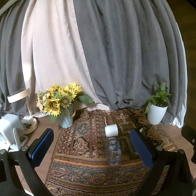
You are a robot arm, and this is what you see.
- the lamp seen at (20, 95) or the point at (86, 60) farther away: the point at (86, 60)
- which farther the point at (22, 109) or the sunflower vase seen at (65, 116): the point at (22, 109)
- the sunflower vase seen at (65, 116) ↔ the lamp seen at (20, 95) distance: 301 millimeters
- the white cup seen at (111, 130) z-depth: 458 millimeters
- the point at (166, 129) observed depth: 477 millimeters
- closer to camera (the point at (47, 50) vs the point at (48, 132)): the point at (48, 132)
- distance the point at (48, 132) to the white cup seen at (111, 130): 411 millimeters
